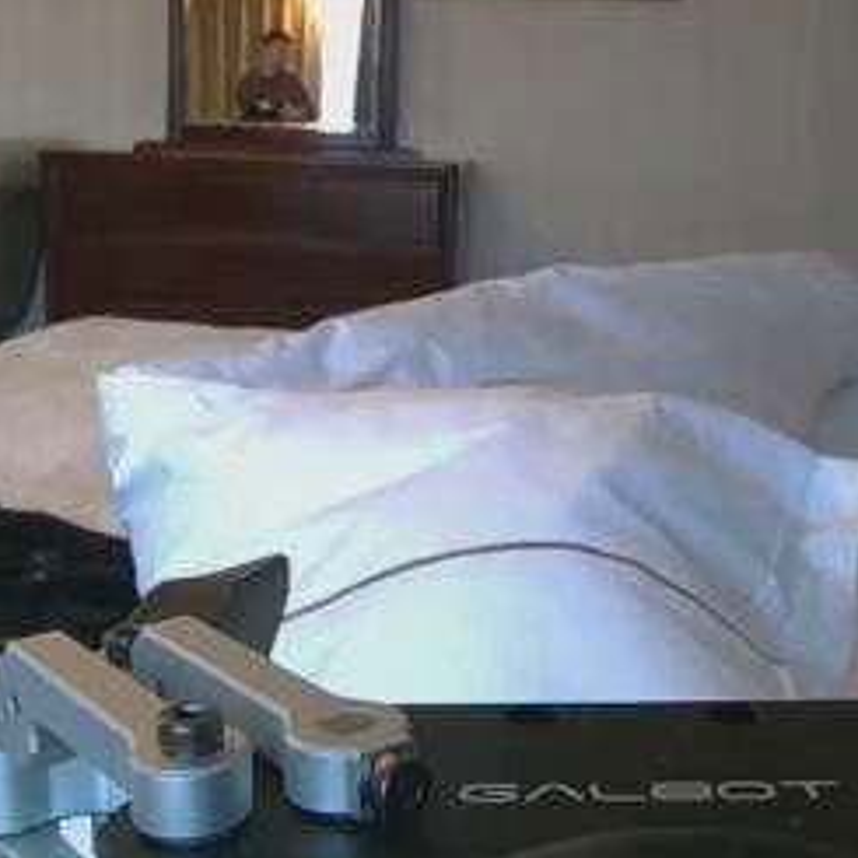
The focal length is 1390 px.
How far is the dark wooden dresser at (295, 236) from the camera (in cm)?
367.2
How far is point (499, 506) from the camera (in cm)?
68.2
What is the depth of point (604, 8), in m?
3.97
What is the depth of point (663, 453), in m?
0.78
